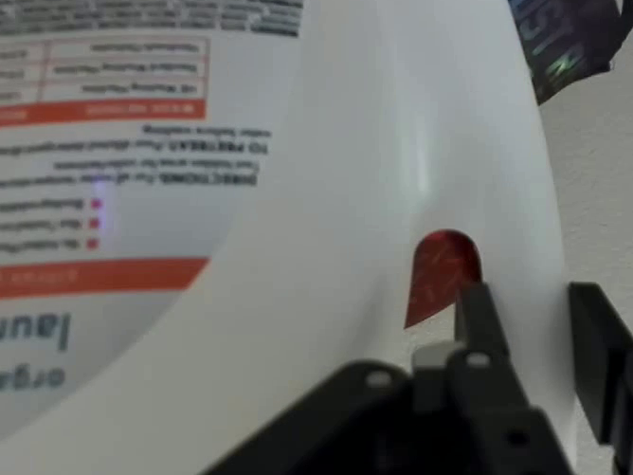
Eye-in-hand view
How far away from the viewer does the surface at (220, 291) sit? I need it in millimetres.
That's 157 mm.
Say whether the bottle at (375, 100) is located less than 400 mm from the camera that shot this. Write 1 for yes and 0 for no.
1
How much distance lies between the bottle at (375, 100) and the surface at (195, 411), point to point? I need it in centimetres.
Roughly 8 cm.
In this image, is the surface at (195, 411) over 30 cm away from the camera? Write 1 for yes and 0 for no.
0
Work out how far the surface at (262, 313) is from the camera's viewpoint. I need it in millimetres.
Roughly 157 mm from the viewpoint.
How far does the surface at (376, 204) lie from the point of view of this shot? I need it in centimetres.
Somewhere near 17 cm.
